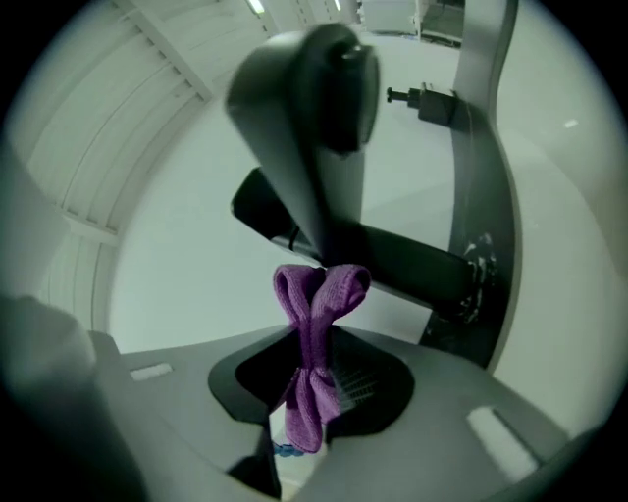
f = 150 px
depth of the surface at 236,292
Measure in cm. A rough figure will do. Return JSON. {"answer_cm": 21}
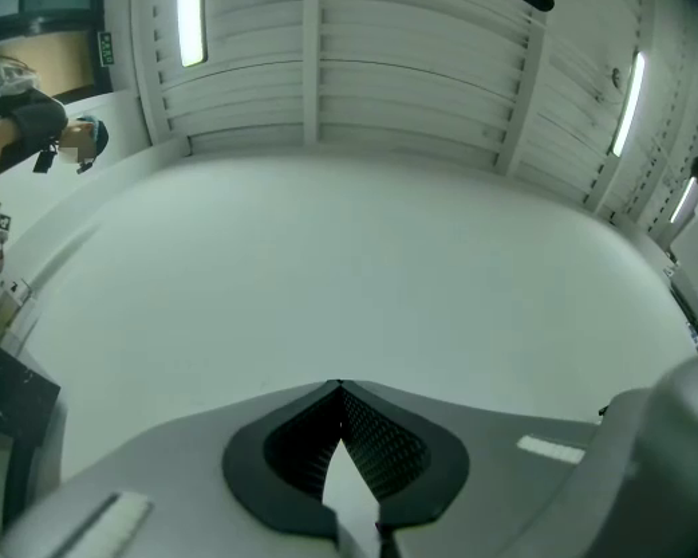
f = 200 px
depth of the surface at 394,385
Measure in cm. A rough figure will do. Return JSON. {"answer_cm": 30}
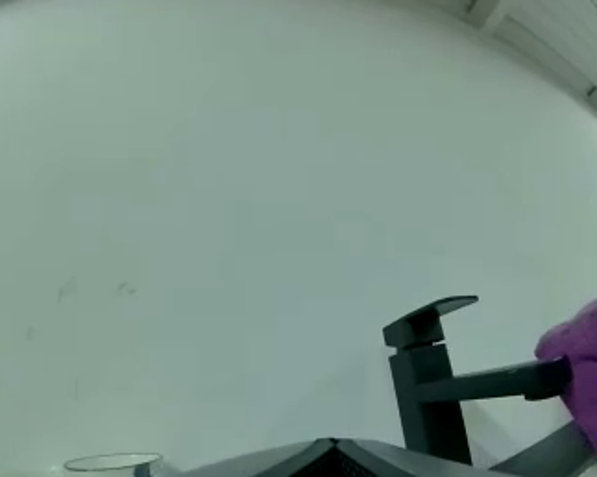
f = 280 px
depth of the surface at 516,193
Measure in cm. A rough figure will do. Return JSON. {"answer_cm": 49}
